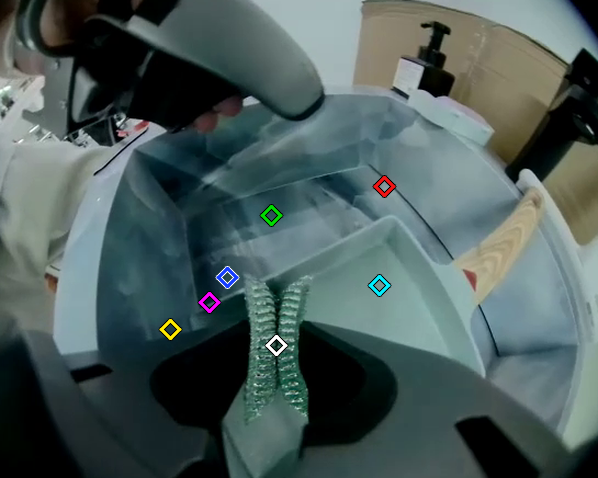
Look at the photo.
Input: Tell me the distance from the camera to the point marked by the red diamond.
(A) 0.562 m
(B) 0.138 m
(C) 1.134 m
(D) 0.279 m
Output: D
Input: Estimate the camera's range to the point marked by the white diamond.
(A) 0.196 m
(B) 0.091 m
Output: B
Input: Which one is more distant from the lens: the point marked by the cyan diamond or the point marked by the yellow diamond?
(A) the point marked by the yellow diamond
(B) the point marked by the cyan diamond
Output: B
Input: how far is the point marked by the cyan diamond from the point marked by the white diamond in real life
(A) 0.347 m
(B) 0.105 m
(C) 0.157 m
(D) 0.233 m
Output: B
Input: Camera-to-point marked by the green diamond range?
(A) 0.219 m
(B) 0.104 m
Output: A
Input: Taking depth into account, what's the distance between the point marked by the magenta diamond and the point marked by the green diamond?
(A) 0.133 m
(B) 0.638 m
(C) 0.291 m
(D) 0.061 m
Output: A
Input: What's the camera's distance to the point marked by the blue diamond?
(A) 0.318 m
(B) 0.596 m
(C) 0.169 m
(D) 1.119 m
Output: C
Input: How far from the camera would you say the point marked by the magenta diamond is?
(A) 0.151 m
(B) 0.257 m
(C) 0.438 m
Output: A
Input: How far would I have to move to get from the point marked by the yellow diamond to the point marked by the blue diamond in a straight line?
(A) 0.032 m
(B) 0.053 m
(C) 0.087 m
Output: C
